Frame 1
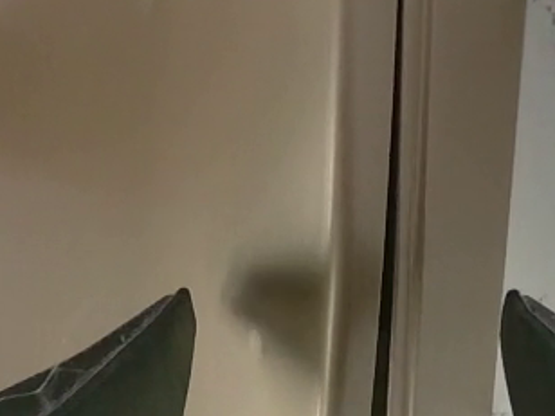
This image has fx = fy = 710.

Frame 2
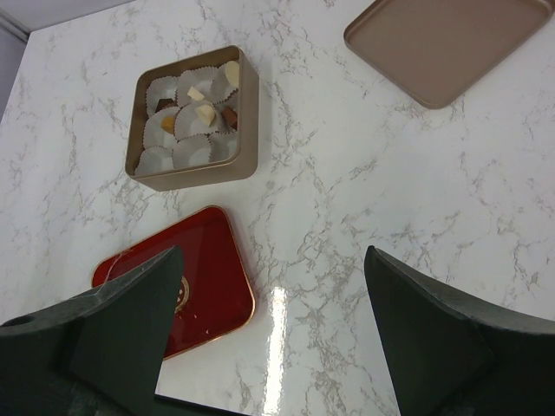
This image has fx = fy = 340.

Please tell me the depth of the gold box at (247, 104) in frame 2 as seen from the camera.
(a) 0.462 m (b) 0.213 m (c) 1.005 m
a

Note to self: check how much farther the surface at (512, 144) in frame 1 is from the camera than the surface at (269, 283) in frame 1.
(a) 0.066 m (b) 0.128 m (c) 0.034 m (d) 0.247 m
c

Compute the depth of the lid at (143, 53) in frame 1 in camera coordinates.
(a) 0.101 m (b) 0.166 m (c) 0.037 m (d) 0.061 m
b

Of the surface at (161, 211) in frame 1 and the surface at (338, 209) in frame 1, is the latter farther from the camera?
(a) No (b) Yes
a

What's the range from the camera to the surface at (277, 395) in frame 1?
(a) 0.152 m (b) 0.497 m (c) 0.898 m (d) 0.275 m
a

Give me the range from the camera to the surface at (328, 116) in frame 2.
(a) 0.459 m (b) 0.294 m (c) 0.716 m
a

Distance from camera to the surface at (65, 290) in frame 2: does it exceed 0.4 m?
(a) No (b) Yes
b

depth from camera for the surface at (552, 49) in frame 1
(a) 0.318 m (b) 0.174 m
b

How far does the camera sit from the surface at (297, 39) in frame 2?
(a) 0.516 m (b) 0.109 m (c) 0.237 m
a

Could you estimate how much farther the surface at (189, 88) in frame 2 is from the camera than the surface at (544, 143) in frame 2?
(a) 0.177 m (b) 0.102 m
a

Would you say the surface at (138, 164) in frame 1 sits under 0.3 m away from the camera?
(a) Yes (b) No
a

